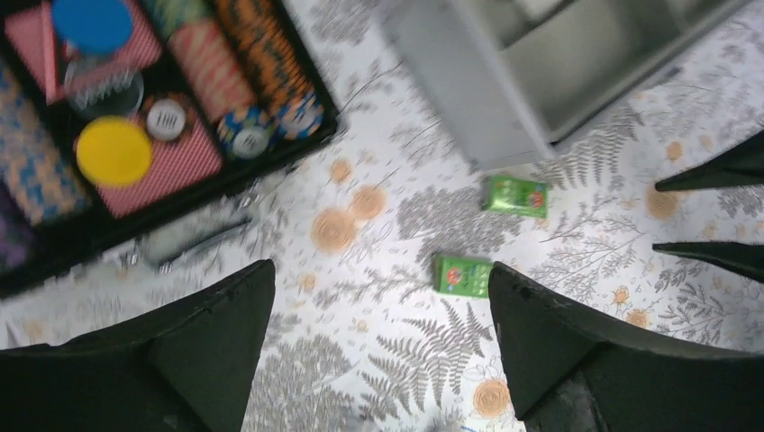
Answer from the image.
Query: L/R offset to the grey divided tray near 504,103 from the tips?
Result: The off-center distance of the grey divided tray from the gripper centerline is 3.5 inches right.
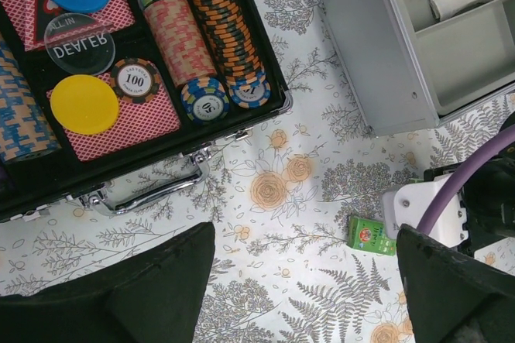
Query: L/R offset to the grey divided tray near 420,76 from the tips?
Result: The off-center distance of the grey divided tray from the gripper centerline is 3.7 inches right.
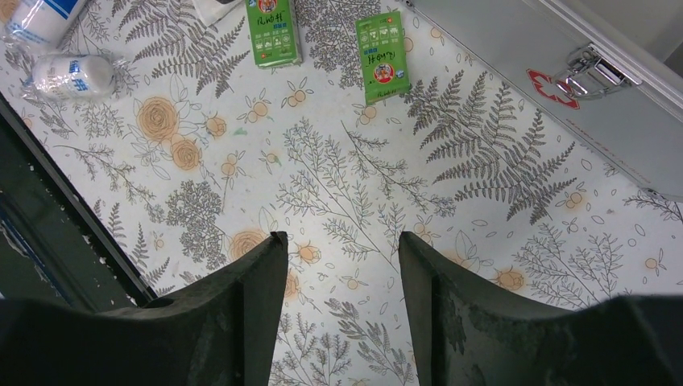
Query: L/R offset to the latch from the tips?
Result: The off-center distance of the latch from the gripper centerline is 4.8 inches right.
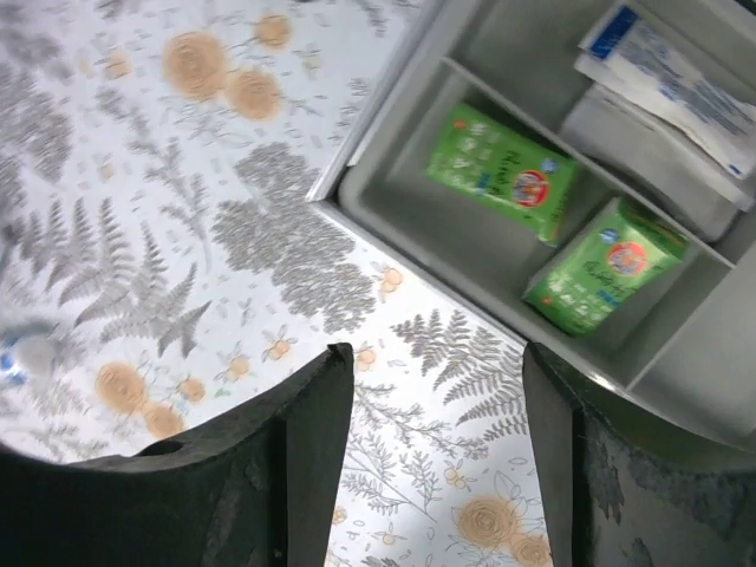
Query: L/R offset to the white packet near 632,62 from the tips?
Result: The off-center distance of the white packet near 632,62 from the gripper centerline is 3.0 inches right.
